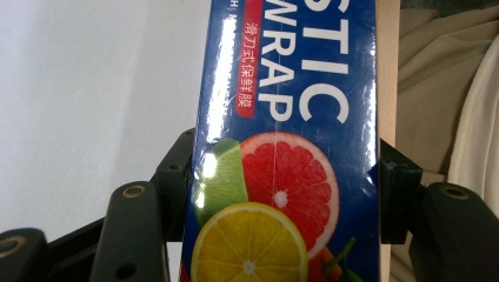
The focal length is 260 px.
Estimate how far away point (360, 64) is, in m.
0.084
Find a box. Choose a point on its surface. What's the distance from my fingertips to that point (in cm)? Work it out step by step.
Where the fingertips would meet: at (272, 145), depth: about 11.2 cm
Box: at (283, 220), depth: about 7.2 cm
Ahead = object depth - fingertip depth = 7.2 - 11.2 = -4.0 cm
Right of the fingertips: about 0.0 cm
Down from the fingertips: about 2.1 cm
Distance = sqrt(ahead^2 + right^2 + down^2) = sqrt((-4.0)^2 + 0.0^2 + 2.1^2) = 4.5 cm
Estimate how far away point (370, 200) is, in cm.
7.5
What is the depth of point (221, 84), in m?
0.082
